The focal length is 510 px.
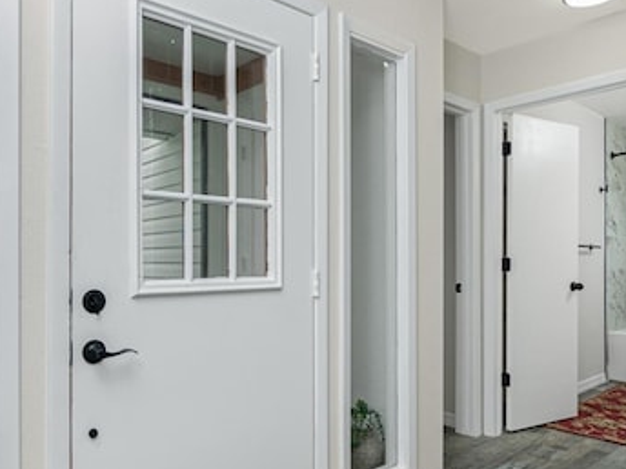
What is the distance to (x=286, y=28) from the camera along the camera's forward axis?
196cm

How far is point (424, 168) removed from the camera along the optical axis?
2.62 m

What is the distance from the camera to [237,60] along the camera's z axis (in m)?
1.82

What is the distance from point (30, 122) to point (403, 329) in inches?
71.6

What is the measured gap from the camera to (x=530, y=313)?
3.72 meters

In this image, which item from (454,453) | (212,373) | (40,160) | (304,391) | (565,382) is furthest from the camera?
(565,382)

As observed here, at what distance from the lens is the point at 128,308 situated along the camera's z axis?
4.82ft

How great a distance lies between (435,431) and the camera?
2.64 meters

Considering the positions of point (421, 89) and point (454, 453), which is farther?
point (454, 453)

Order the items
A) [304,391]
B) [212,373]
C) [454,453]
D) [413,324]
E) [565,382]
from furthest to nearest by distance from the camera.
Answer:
[565,382], [454,453], [413,324], [304,391], [212,373]

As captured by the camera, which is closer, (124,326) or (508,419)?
(124,326)

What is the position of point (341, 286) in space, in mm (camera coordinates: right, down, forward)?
(104, 215, 2117)

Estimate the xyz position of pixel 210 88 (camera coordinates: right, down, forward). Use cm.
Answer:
(-36, -49, 173)

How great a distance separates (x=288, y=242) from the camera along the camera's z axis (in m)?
1.92

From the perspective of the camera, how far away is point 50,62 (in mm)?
1336

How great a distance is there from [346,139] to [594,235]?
12.3 feet

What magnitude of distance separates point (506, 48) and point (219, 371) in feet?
9.84

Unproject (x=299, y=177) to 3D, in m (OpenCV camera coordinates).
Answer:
(-0.06, -0.21, 1.97)

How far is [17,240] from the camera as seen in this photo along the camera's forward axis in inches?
49.3

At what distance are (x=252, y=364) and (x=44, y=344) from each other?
72 centimetres

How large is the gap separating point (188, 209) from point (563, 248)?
3.24m

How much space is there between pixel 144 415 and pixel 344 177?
3.95ft

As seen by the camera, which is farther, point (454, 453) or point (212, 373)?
point (454, 453)
